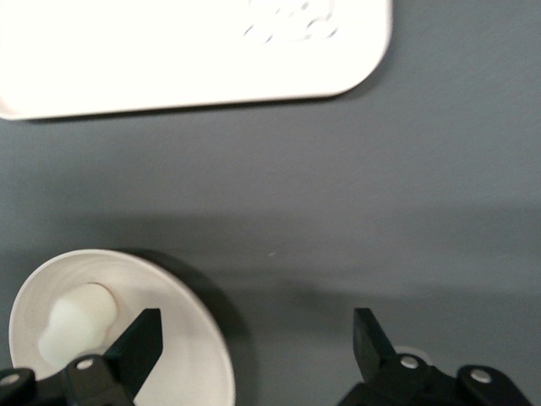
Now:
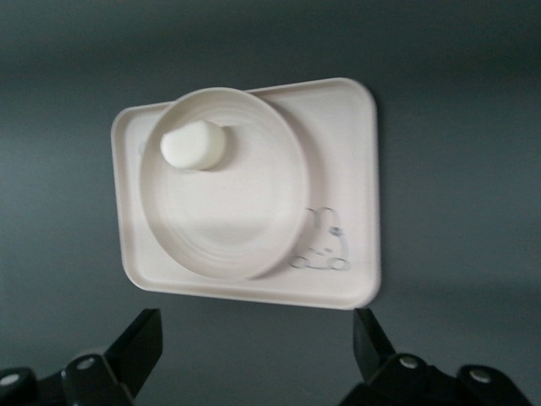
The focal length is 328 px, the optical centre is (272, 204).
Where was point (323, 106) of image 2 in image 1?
out of view
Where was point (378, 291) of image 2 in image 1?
[386, 66]
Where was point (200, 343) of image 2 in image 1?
[111, 198]
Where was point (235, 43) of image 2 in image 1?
out of view
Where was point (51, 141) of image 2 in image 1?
out of view
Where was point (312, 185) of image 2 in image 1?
out of view
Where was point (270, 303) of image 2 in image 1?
[216, 113]
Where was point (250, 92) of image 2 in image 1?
out of view
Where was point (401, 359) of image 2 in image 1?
on the gripper
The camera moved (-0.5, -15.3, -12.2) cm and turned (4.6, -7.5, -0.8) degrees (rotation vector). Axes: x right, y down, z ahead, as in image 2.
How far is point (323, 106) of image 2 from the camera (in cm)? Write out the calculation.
Match in image 1: out of view, so can't triangulate
Estimated depth: about 31.1 cm
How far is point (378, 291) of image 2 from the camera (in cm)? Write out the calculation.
Match in image 1: (386, 66)
Lens distortion: small
With the camera's turn undone = (386, 66) rotated by (-4.6, 7.5, 0.8) degrees = (434, 91)
Disparity in y = 91 - 291 = -200 px
Pixels from centre = 91 - 204 = -113 px
Depth = (focal length * move down - pixels from centre * move ahead) / disparity = (328 * (-15.3) - (-113) * (-12.2)) / (-200) = (-5018.4 - 1378.6) / (-200) = -6397 / (-200) = 32.0 cm
